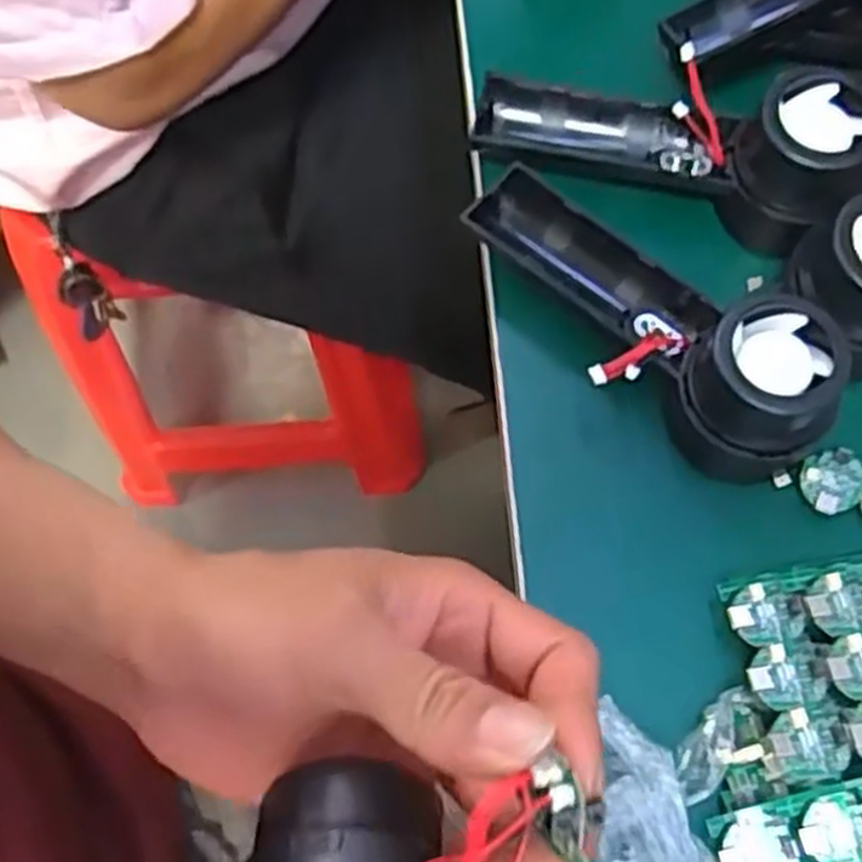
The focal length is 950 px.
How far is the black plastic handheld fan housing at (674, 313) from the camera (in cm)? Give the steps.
Edges: (502, 178), (819, 441)
Physical span: about 15.9 cm
Apparent span = sqrt((819 - 502)^2 + (441 - 178)^2) = 412 px
Depth = focal length * physical span / apparent span = 950 * 15.9 / 412 = 36.7 cm
